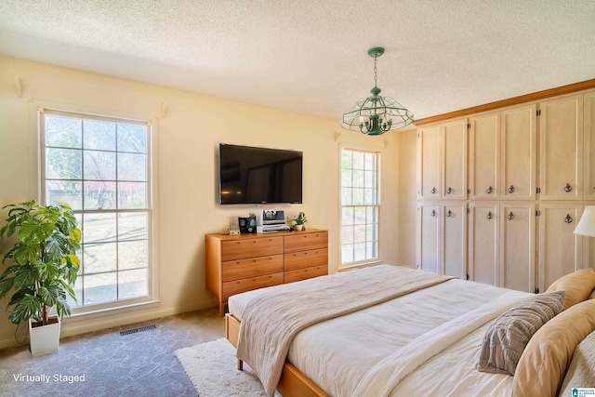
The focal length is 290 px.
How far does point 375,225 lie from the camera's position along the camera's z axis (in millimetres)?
5176

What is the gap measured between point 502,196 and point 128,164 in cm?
442

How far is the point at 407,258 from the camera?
17.5ft

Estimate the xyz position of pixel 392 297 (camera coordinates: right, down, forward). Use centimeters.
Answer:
(68, 71, 210)

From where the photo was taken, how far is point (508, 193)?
3625mm

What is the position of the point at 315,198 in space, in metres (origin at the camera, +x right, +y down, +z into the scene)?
(0.27, 0.00, 4.43)

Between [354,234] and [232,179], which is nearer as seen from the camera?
[232,179]

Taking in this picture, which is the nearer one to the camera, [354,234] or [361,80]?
[361,80]

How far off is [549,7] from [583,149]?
1996 millimetres

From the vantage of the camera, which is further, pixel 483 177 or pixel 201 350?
pixel 483 177

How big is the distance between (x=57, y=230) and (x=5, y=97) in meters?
1.26

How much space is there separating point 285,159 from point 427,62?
2.05m

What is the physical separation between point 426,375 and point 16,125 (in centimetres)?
359

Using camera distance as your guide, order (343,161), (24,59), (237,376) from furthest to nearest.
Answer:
(343,161), (24,59), (237,376)

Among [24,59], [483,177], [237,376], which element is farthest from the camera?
[483,177]

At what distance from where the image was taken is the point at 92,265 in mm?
2941

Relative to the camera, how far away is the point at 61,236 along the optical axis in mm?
2438

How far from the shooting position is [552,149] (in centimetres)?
328

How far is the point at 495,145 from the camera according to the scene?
3.72m

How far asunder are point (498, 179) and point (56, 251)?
186 inches

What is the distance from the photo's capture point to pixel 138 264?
318cm

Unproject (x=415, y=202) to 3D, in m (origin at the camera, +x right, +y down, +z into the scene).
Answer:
(2.07, 0.07, 5.15)

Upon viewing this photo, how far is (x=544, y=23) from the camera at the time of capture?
2.01 meters
